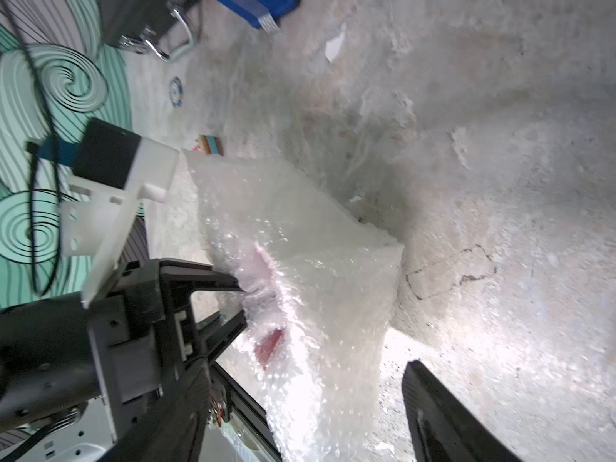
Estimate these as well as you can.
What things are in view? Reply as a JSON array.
["crumpled translucent white wrap", "black and white mechanical device", "black gripper fingers", "green spiral-patterned surface", "blue object", "dark box with metal hardware", "small striped item", "grey floor"]
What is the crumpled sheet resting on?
The crumpled sheet is on the bare grey floor.
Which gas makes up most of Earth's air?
Nitrogen
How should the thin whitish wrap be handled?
Pinch a loose fold gently and lift slowly so it doesn't tear.
Please compare the tiny striped toy @ (210, 145) and the spot at (425, 104) and say which is nearer to the camera. Answer in a sentence.
The spot at (425, 104) is closer.
So how far away from us is the spot at (428, 115) in this picture? Tell me briefly.
Somewhere near 16.7 cm.
